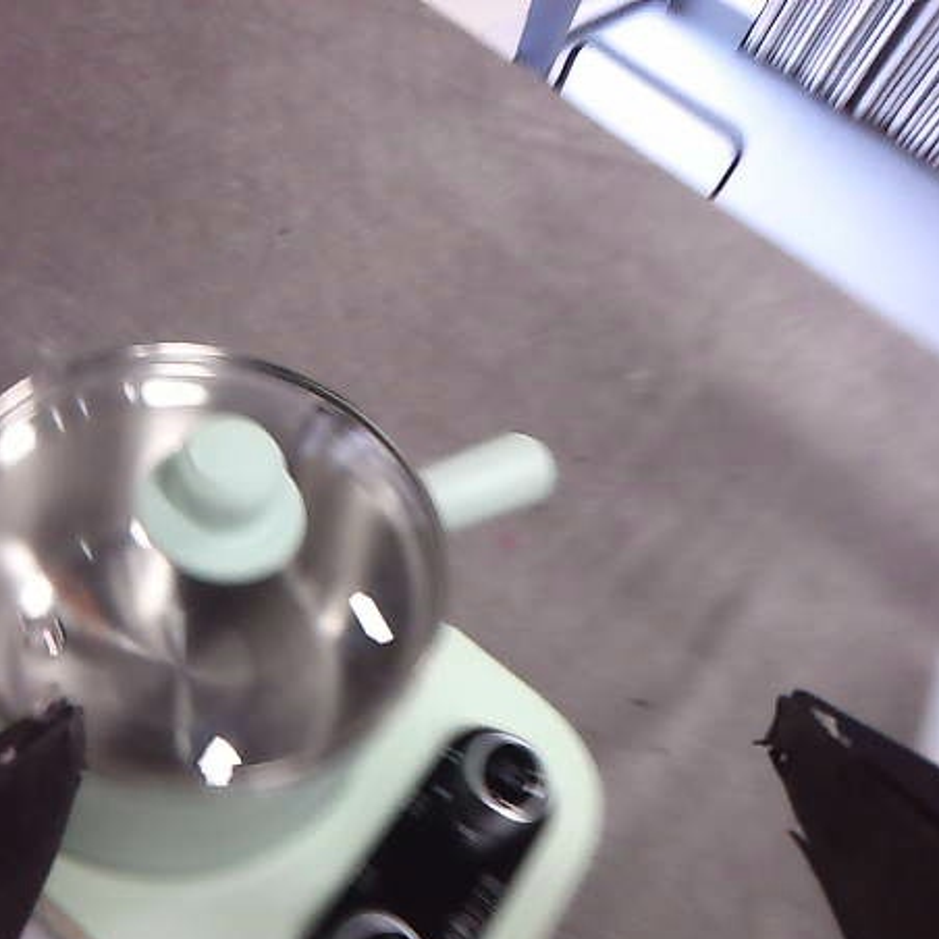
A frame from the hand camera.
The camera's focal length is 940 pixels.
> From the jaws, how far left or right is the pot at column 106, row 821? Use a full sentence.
I need to move sideways to line up with the pot at column 106, row 821, and the move is 9.6cm to the left.
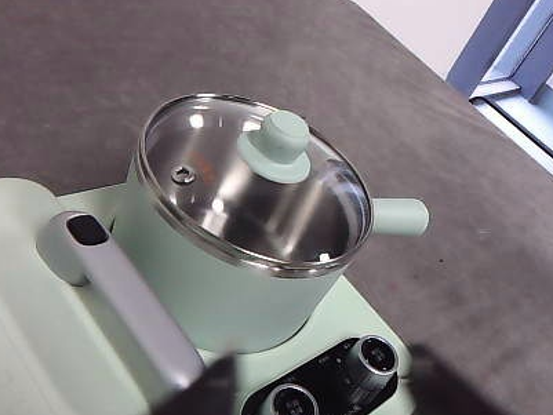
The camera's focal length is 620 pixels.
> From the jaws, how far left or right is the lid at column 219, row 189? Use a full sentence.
I need to move sideways to line up with the lid at column 219, row 189, and the move is 6.3cm to the left.
